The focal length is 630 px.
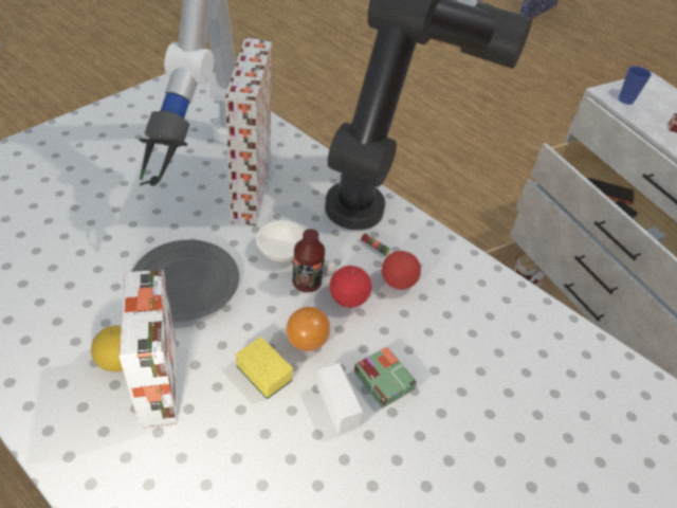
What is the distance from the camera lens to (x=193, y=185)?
1394 millimetres

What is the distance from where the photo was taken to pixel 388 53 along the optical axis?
1.16 meters

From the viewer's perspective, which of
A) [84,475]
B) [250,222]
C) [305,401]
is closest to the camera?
[84,475]

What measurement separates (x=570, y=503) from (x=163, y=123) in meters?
0.93

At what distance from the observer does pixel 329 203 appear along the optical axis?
1.34 metres

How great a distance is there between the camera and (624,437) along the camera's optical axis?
41.77 inches

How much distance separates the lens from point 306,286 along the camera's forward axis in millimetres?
1200

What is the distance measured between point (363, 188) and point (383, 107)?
17.7 centimetres

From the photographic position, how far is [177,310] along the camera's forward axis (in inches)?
45.13

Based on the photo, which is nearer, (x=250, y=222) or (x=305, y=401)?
(x=305, y=401)

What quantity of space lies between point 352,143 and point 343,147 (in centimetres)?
2.1

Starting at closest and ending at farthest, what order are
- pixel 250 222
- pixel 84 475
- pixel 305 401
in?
pixel 84 475
pixel 305 401
pixel 250 222

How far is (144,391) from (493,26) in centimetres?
89.7

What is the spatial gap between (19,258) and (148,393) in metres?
0.48

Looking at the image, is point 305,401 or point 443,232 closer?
point 305,401

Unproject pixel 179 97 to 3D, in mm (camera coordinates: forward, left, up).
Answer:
(1151, 291, 286)

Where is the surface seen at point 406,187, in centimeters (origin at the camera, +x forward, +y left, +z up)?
(275.6, -29.9, 29.0)

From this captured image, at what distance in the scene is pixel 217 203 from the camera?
1.36 m

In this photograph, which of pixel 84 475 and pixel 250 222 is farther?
pixel 250 222

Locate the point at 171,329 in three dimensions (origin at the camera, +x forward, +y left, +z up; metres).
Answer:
(1.038, 0.275, -0.125)

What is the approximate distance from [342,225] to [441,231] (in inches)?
8.59

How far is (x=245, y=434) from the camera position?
3.294 feet

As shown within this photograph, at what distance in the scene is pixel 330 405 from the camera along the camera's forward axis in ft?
3.35
